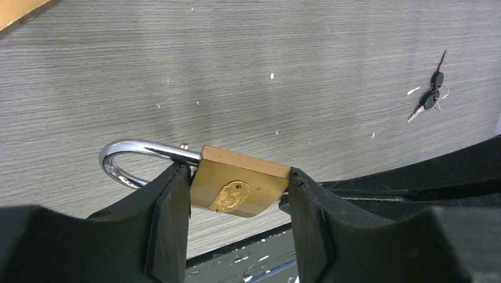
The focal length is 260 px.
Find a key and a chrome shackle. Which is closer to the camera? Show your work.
Key: pixel (437, 79), depth: about 37.2 cm
Chrome shackle: pixel (126, 147), depth: about 13.0 cm
Depths: 13.0 < 37.2
Closer: chrome shackle
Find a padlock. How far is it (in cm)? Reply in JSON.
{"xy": [240, 182], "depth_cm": 13.7}
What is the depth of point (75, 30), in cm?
18.2
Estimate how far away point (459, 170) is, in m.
0.13
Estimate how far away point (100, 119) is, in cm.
20.6
